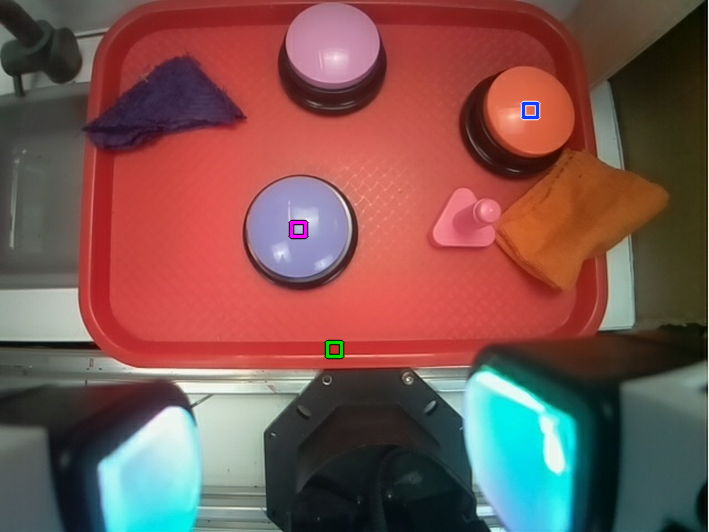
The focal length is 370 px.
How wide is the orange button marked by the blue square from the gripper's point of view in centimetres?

7.0 cm

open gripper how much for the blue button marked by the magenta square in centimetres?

7.8 cm

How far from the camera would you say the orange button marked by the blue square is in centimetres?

26.2 cm

